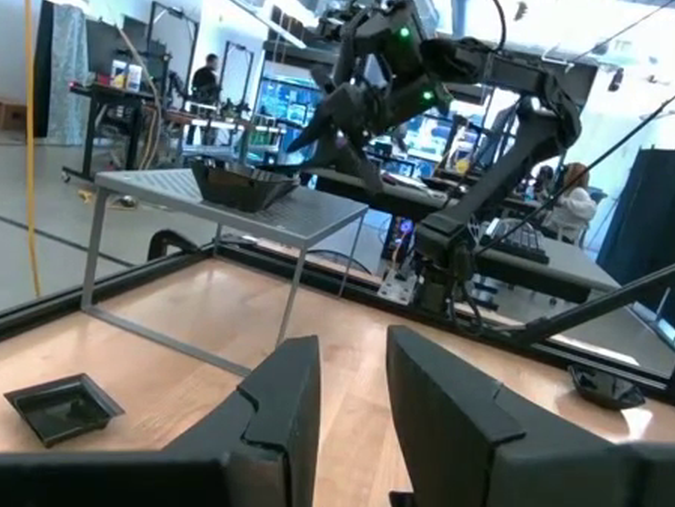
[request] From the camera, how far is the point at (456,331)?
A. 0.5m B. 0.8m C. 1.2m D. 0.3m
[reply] B
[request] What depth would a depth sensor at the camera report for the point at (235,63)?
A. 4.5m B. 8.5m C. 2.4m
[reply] A
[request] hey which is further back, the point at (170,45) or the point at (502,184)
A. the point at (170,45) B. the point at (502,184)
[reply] A
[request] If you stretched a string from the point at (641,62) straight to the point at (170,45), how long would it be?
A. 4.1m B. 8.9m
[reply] A
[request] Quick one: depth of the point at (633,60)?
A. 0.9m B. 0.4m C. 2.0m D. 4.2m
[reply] D
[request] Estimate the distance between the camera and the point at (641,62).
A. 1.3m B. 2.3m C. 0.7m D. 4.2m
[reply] D
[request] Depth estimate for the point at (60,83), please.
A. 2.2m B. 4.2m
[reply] B
